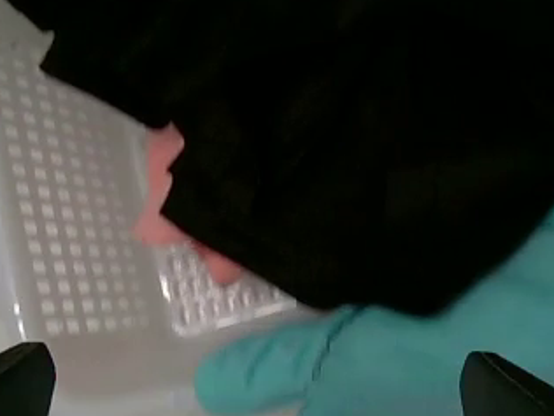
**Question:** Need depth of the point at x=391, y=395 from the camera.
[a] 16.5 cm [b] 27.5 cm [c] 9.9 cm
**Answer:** b

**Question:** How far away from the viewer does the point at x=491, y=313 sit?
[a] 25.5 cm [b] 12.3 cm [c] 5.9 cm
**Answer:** a

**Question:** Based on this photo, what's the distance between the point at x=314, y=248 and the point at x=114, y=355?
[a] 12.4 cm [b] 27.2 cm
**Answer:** a

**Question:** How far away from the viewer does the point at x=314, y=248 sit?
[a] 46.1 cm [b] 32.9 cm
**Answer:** b

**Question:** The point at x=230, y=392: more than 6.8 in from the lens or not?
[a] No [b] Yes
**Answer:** b

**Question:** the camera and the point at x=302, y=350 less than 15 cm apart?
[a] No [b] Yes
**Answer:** a

